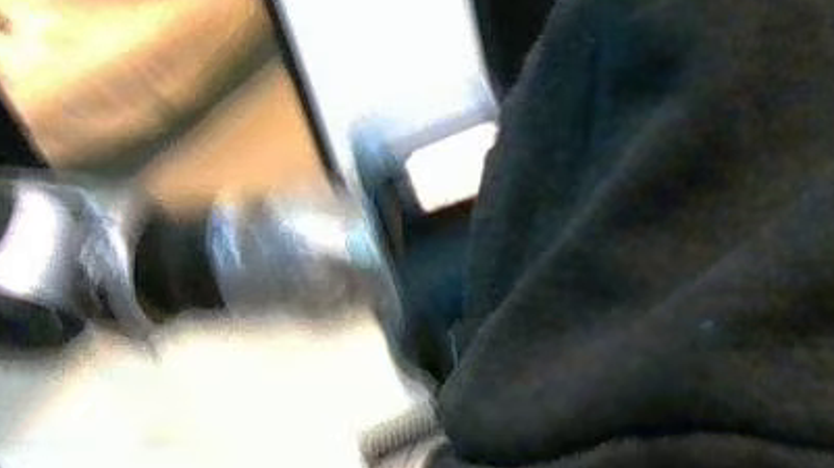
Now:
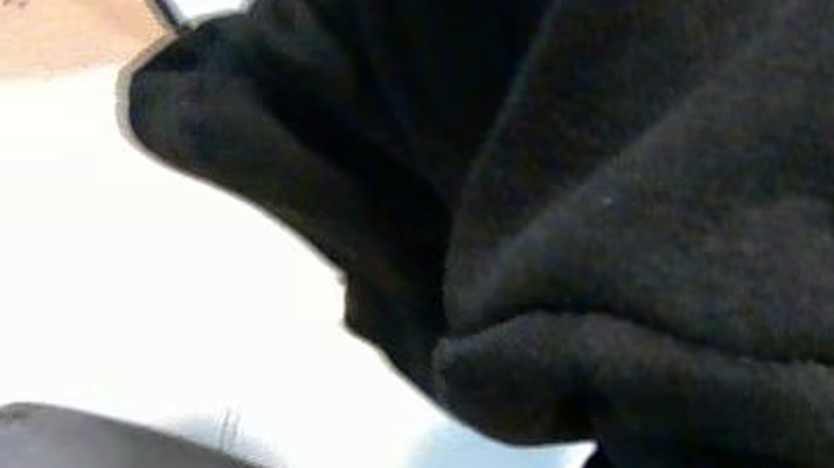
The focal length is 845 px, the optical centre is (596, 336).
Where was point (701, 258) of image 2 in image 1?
moved
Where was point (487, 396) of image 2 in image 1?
on the gripper
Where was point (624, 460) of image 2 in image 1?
on the gripper
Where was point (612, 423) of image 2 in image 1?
on the gripper
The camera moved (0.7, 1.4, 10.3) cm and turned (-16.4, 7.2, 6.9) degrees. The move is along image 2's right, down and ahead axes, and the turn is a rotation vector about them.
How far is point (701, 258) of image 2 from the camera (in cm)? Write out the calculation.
In image 1: it moved, so can't triangulate
Depth by eye ≈ 6.4 cm
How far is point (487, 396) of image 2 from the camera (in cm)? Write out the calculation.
In image 1: it moves with the camera, so can't triangulate
Depth by eye ≈ 7.2 cm
